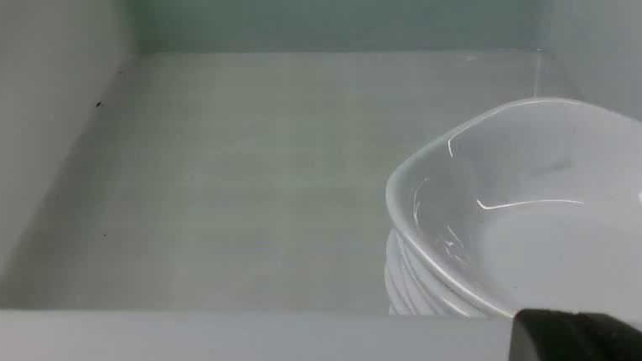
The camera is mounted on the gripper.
- depth to the spot at pixel (504, 107): 11.8 in.
- the spot at pixel (445, 76)/the spot at pixel (137, 249) farther from lens: The spot at pixel (445, 76).
- depth to the spot at pixel (28, 138): 16.7 in.
- farther from viewpoint the spot at pixel (553, 250) vs the spot at pixel (208, 152): The spot at pixel (208, 152).
